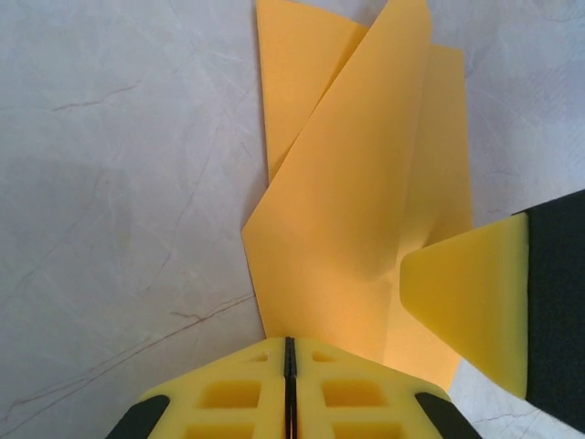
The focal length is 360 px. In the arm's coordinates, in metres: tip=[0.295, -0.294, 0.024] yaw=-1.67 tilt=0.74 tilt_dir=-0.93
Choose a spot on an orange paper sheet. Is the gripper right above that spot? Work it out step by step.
Orange paper sheet: at (354, 93)
Where the gripper would land: (277, 350)
Gap right in the picture: about 0.023 m
Gap up in the picture: about 0.073 m
Picture right, in the arm's axes = (cos(yaw), sin(yaw)) = (cos(-1.67), sin(-1.67)) = (-0.099, -0.995)
Picture up, in the arm's axes = (-sin(yaw), cos(yaw)) = (0.995, -0.099)
Move = gap right * picture right + gap up * picture up = 0.023 * (-0.099, -0.995) + 0.073 * (0.995, -0.099) = (0.070, -0.030) m
Target = tip + move = (0.295, -0.294) + (0.070, -0.030) = (0.365, -0.324) m
Length of the move = sqrt(0.070^2 + (-0.030)^2) = 0.076 m
Lined up (within 0.02 m)? 0.076 >= 0.02, so no
